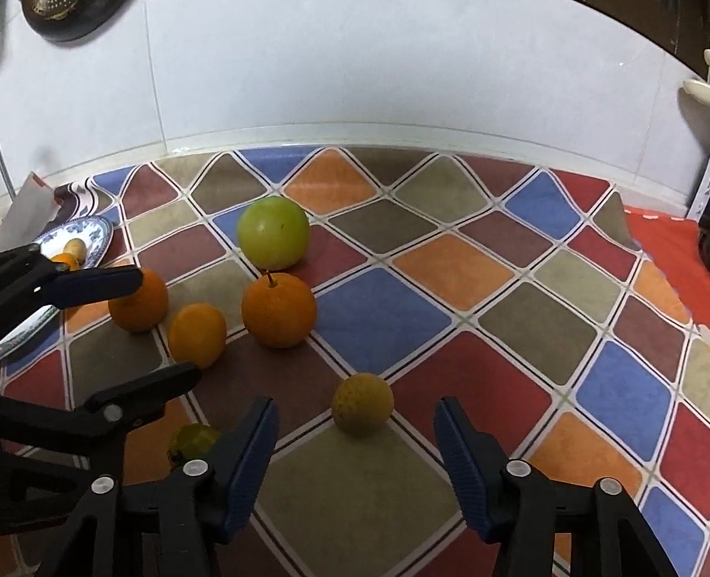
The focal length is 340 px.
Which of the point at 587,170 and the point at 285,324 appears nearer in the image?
the point at 285,324

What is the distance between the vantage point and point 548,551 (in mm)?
42

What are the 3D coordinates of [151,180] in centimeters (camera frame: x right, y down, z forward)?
(-23.3, -12.9, 32.4)

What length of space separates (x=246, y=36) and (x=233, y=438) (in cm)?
34.7

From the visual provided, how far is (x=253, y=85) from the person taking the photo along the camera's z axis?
11.46 inches

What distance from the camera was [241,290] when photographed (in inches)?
8.52

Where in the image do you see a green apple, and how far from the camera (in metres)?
(273, 232), 0.206 metres

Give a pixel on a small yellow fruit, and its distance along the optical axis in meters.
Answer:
(362, 405), 0.134 meters

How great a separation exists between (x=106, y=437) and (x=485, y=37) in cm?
39.9

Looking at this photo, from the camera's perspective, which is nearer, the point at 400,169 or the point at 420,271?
the point at 420,271

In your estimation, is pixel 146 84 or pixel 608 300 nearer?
pixel 608 300

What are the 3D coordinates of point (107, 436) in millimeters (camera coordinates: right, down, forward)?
(-87, 50, 85)

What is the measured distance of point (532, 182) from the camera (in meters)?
0.301

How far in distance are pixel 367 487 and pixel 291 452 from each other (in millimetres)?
37

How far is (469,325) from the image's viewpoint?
19.3 centimetres

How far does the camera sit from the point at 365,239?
10.28 inches

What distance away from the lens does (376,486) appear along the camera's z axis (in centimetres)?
12.5

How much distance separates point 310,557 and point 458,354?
0.128 metres

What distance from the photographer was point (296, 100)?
0.304 metres
